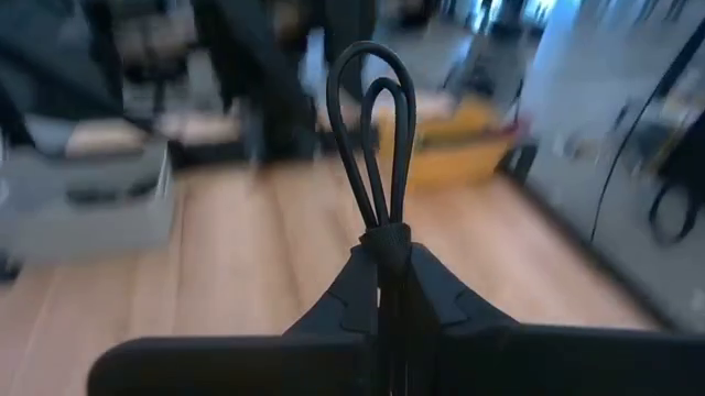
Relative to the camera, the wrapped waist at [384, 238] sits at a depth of 96 mm.
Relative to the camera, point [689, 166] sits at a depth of 1883 mm.
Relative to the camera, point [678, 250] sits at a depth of 1688 mm.
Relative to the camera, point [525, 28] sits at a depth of 3845 mm.
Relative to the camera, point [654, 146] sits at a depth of 2265 mm.
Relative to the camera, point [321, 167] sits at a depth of 606 mm.
